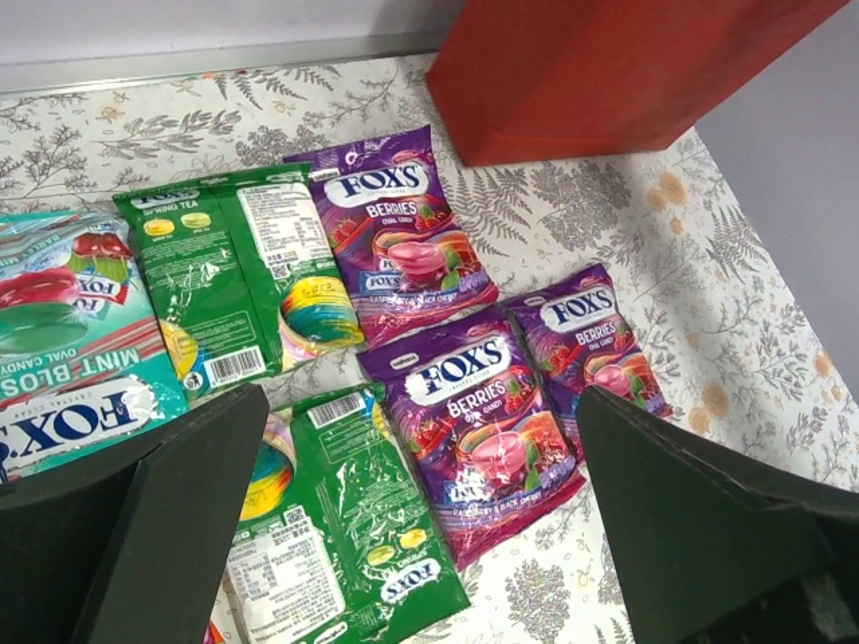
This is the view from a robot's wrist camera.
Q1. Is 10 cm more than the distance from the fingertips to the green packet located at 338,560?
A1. No

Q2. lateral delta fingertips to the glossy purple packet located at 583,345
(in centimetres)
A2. 13.7 cm right

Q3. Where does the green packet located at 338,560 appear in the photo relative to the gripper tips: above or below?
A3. Below

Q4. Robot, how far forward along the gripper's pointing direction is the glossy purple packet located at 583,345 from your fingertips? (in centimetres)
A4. 20.3 cm

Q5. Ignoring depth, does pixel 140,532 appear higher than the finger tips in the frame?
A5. No

